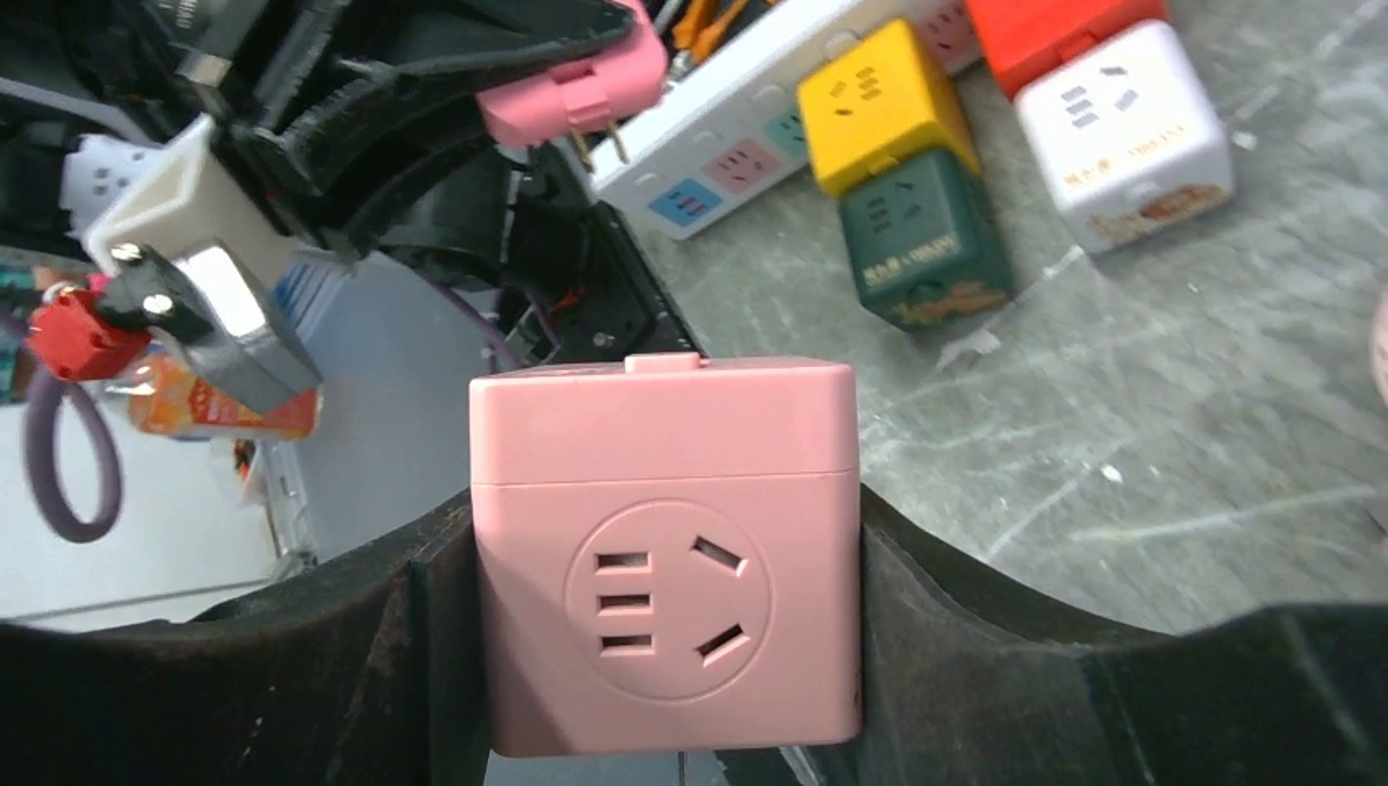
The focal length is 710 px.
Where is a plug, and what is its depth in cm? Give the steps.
Pixel: (1120, 121)
Opposite edges: (1084, 56), (1168, 223)
Apparent size = √((1168 - 1084)² + (223 - 56)²) = 187 px
True size ≈ 7.4 cm
Depth = focal length × true size / apparent size = 710 × 7.4 / 187 = 28.1 cm
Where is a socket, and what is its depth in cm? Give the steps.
Pixel: (666, 541)
Opposite edges: (479, 561), (856, 544)
Apparent size = √((856 - 479)² + (561 - 544)²) = 377 px
True size ≈ 5.4 cm
Depth = focal length × true size / apparent size = 710 × 5.4 / 377 = 10.2 cm
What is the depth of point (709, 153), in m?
0.384
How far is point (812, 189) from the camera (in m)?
0.406
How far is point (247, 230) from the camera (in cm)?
21.5
